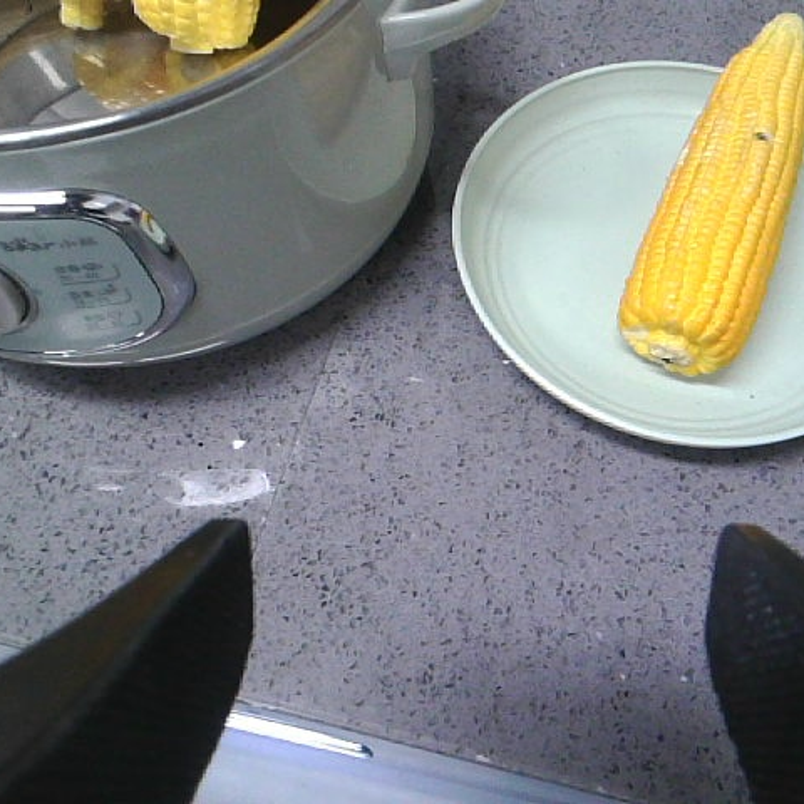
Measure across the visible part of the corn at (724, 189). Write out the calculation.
Real span: about 4.7 cm
Opposite edges: (673, 170), (786, 213)
Span in the image = sqrt((786 - 673)^2 + (213 - 170)^2) = 121 px
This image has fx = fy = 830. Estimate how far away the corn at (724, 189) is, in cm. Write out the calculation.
Distance = focal length * real span / span in the image = 830 * 4.7 / 121 = 32.2 cm
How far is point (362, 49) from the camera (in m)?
0.258
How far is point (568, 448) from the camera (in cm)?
32.6
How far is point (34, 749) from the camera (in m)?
0.064
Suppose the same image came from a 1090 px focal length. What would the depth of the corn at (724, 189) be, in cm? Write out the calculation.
Distance = focal length * real span / span in the image = 1090 * 4.7 / 121 = 42.3 cm
